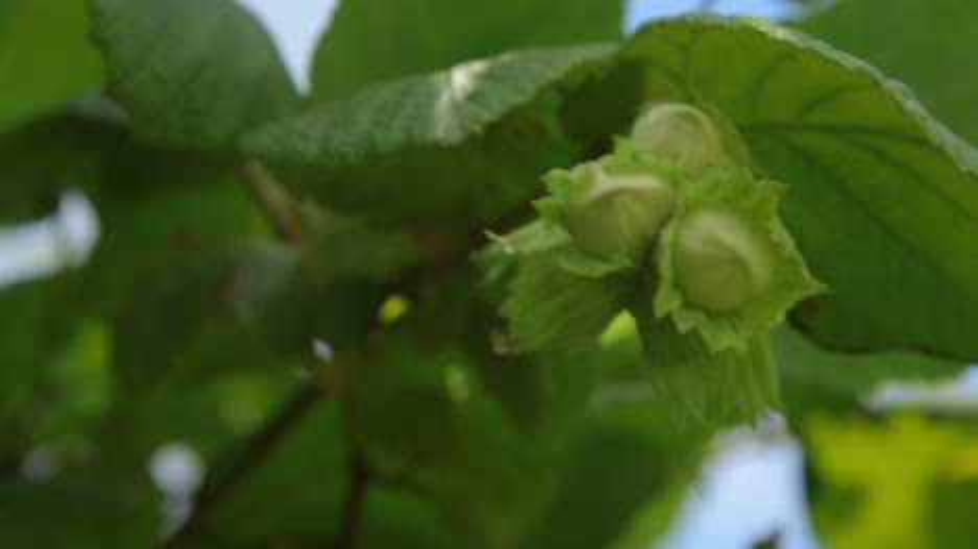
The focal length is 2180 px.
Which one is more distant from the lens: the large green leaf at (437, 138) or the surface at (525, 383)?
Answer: The surface at (525, 383)
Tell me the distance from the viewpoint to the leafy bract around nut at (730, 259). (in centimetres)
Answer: 33.5 cm
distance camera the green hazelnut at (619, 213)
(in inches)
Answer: 13.2 in
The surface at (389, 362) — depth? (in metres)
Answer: 0.504 m
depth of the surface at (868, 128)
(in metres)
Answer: 0.369 m
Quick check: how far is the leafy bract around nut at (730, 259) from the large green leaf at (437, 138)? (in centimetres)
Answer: 5.6 cm
